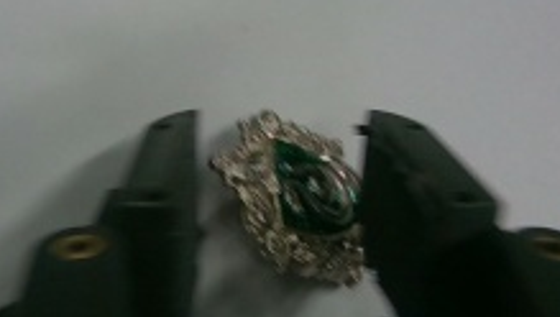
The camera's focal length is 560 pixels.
Q: Order the spot at pixel (14, 72) and the spot at pixel (346, 88) by distance to the camera: which is closest?
A: spot at pixel (14, 72)
Q: Report the depth value at the small ornate brooch at pixel (300, 198). Answer in millimetres. Leave out the unit.
A: 109
Q: I need the actual distance from the small ornate brooch at pixel (300, 198) to the spot at pixel (131, 136), not the on-screen one. Answer in millimetres. Leave out the unit.
A: 38
Q: Which is closer to the camera if you compare the spot at pixel (131, 136) and the spot at pixel (420, 172)?
A: spot at pixel (420, 172)
Q: Measure the straight-line distance from the spot at pixel (187, 60) to the spot at pixel (39, 3). Answer in millimetres. Leave out the unit.
A: 37
Q: Distance between the spot at pixel (14, 72) and the spot at pixel (420, 172) please
Answer in millimetres. Leave out the unit.
A: 85
